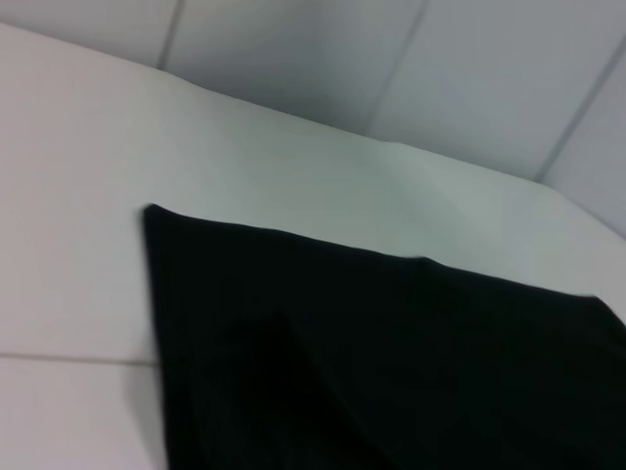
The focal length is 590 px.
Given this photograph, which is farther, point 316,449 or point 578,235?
point 578,235

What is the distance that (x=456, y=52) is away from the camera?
3.201 feet

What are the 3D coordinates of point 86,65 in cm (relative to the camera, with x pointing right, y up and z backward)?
(-26.1, 20.6, -71.4)

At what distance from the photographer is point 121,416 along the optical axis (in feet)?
0.957

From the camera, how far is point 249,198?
1.859 ft

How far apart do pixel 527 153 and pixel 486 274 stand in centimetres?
58.8

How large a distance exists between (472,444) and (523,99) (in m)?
0.841

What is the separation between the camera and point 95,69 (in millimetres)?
716

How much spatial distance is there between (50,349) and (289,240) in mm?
245

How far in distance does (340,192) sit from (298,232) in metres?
0.150

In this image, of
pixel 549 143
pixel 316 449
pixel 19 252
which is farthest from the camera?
pixel 549 143

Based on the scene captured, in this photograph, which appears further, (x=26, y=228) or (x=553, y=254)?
(x=553, y=254)

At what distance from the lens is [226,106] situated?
2.609ft

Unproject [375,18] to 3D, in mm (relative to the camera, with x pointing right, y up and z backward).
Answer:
(103, 330, -896)

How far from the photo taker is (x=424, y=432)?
0.365 meters

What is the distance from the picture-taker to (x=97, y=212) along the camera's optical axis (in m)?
0.441

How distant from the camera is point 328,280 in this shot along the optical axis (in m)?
0.483

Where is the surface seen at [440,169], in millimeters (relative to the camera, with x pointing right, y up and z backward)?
(212, 109, -943)

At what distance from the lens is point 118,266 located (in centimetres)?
39.5

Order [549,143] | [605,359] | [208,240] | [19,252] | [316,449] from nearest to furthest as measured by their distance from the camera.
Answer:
[316,449]
[19,252]
[208,240]
[605,359]
[549,143]

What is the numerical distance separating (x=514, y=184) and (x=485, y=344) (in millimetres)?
623

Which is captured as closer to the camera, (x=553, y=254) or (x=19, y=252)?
(x=19, y=252)

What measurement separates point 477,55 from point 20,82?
0.706m
